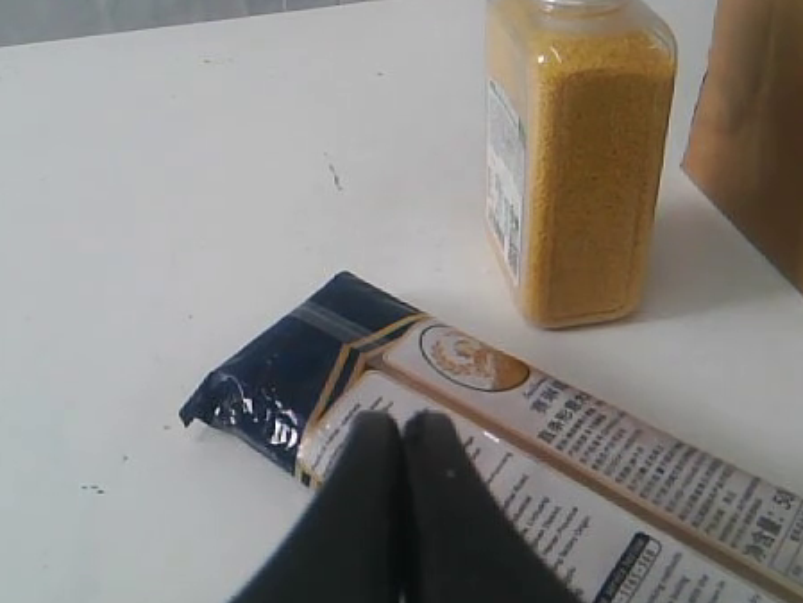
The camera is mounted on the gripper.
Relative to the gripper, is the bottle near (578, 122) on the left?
No
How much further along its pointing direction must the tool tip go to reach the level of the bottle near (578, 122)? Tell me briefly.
Still 0.205 m.
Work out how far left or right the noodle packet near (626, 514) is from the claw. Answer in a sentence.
It comes to 0.070 m to the right.
